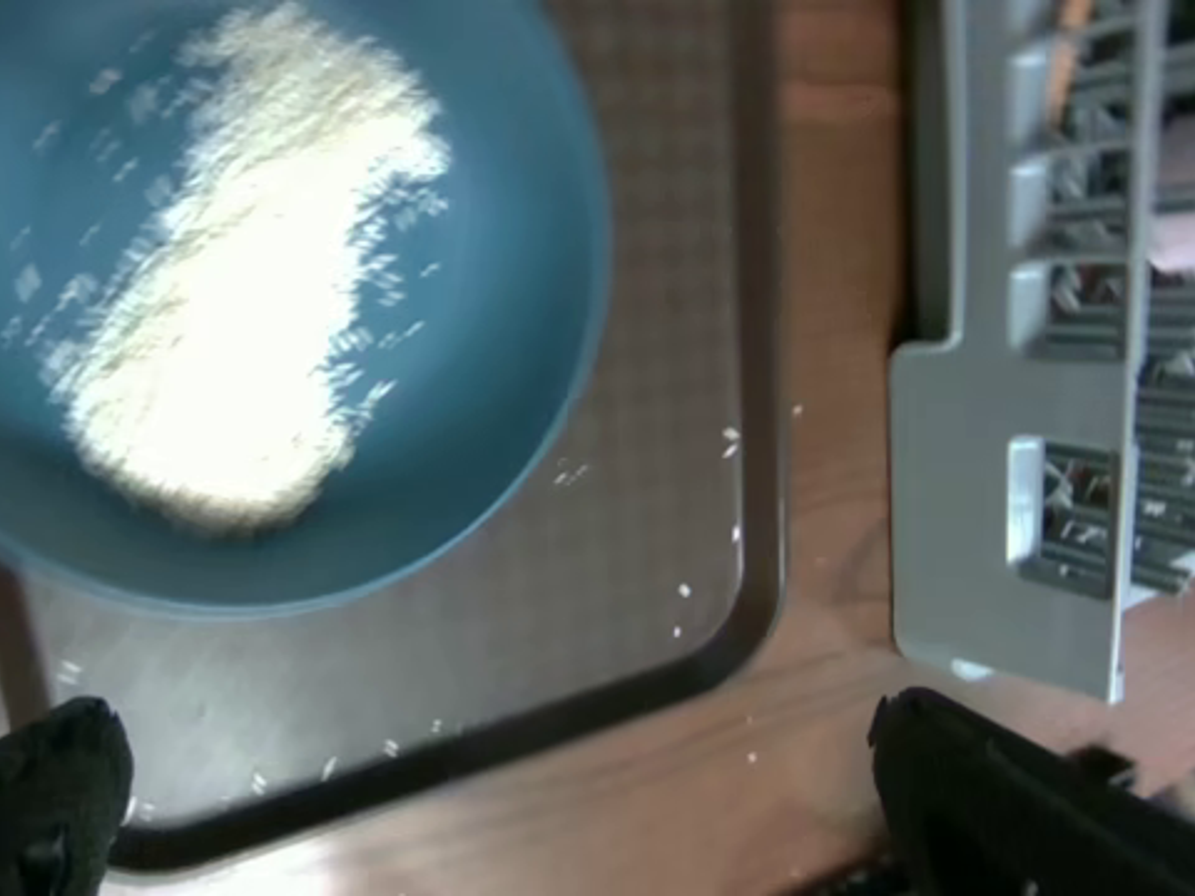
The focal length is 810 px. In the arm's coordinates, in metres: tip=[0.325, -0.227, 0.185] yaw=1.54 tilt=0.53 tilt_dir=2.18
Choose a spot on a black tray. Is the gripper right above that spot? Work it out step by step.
Black tray: pixel (541, 638)
Where the gripper would land: (247, 471)
Error right in the image ≈ 0.112 m
Error up in the image ≈ -0.077 m
Image right, in the arm's axes = (cos(yaw), sin(yaw)) = (cos(1.54), sin(1.54)) = (0.031, 1.000)
Image up, in the arm's axes = (-sin(yaw), cos(yaw)) = (-1.000, 0.031)
Move = error right × image right + error up × image up = 0.112 × (0.031, 1.000) + (-0.077) × (-1.000, 0.031) = (0.080, 0.110) m
Goal = tip + move = (0.325, -0.227) + (0.080, 0.110) = (0.405, -0.117) m
Length of the move = √(0.080² + 0.110²) = 0.136 m
Lined up (within 0.02 m)? 0.136 ≥ 0.02, so no
